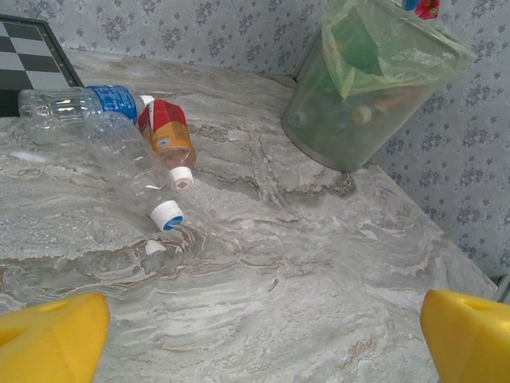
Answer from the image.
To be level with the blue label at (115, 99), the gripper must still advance 0.338 m.
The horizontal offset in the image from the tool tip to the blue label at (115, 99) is 0.188 m left.
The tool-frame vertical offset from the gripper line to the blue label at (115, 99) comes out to 0.007 m up.
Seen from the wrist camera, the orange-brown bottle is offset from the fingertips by 0.132 m left.
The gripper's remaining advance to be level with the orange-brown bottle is 0.337 m.
